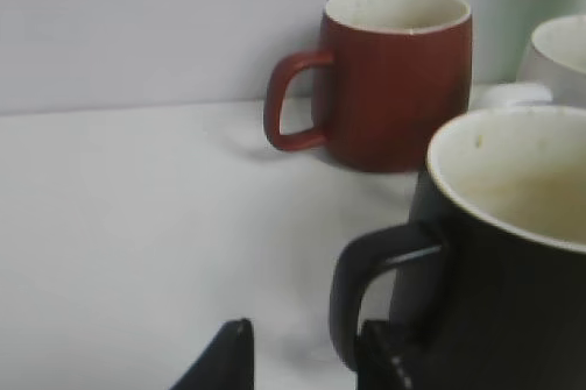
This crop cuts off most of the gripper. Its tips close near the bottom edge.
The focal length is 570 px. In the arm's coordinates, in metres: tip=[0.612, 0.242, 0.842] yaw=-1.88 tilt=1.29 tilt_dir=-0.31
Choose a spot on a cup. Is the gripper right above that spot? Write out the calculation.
Cup: at (549, 321)
Where the gripper would land: below the image
Offset right in the image ≈ 0.063 m
Offset up in the image ≈ 0.027 m
Image right, in the arm's axes = (cos(yaw), sin(yaw)) = (cos(-1.88), sin(-1.88)) = (-0.304, -0.953)
Image up, in the arm's axes = (-sin(yaw), cos(yaw)) = (0.953, -0.304)
Move = offset right * image right + offset up * image up = 0.063 * (-0.304, -0.953) + 0.027 * (0.953, -0.304) = (0.007, -0.068) m
Target = tip + move = (0.612, 0.242) + (0.007, -0.068) = (0.619, 0.174) m
Distance to move = sqrt(0.007^2 + (-0.068)^2) = 0.068 m
Lined up (within 0.02 m)? 0.068 >= 0.02, so no
